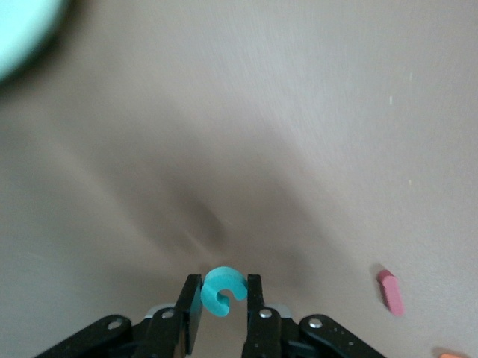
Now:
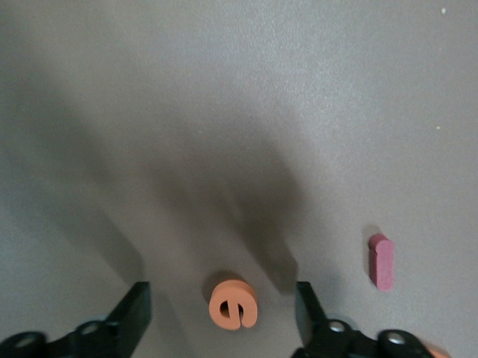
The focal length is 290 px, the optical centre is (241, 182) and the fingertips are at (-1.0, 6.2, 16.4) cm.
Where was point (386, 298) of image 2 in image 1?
[401, 321]
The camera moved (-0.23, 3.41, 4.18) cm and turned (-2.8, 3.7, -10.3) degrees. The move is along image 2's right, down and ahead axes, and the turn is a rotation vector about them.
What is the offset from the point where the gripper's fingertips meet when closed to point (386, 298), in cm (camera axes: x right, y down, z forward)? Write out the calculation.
In image 1: (401, 321)
Lens distortion: small
Without the rotation = (401, 321) rotated by (2.8, -3.7, 10.3) degrees = (350, 323)
Parallax in x = 350 - 386 = -36 px
Pixels from centre = 350 - 241 = 109 px
Depth = (focal length * move right - pixels from centre * move ahead) / parallax = (290 * (-0.23) - 109 * 4.18) / (-36) = (-66.7 - 455.62) / (-36) = -522.32 / (-36) = 14.5 cm
Right of the camera = (x - centre x) * depth / focal length = (386 - 241) * 14.5 / 290 = 7.2 cm
Down from the camera = (y - centre y) * depth / focal length = (298 - 182) * 14.5 / 290 = 5.8 cm
Offset = (right, down, depth) - fingertips = (7.2, 5.8, 14.5) - (-1.0, 6.2, 16.4) = (8.2, -0.4, -1.9) cm
Would the fingertips close on that exact spot? no
